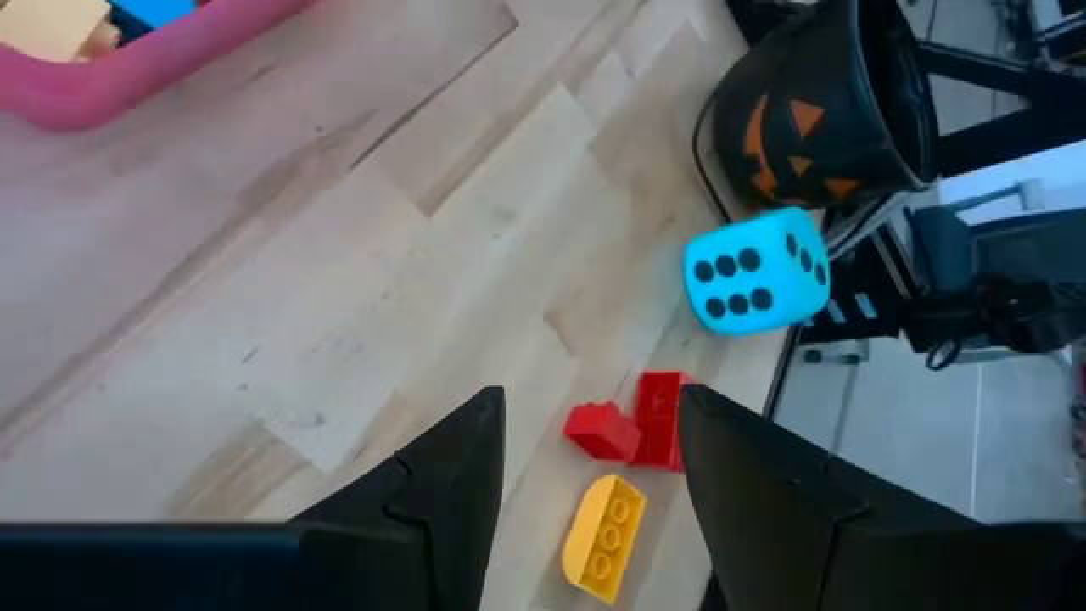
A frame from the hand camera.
**Question:** Can I get the width of the teal die at (755,263)? Use cm.
**Answer:** Best guess: 10.7 cm.

**Question:** How far is the black bucket from where the picture was taken? Use cm.
**Answer:** 39.9 cm or so.

**Question:** How far is the teal die at (755,263) from me, looking through this camera? Use cm.
**Answer:** 38.4 cm, roughly.

